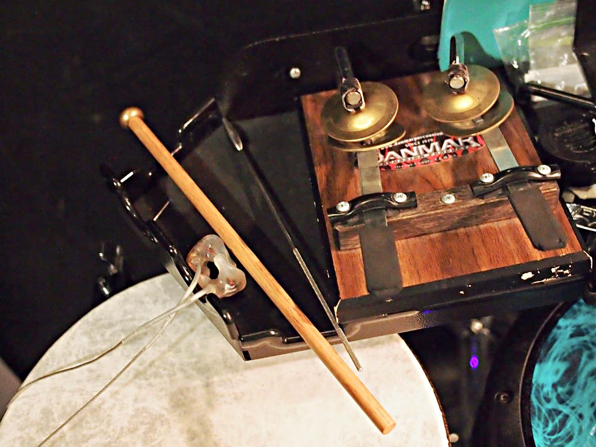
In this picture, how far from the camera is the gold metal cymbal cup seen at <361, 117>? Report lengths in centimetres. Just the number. 86.6
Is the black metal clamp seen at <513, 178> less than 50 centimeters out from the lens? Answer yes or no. no
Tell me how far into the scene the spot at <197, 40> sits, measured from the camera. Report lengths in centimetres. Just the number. 94.7
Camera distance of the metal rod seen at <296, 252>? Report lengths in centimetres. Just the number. 85.6
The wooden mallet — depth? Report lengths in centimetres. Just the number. 77.5
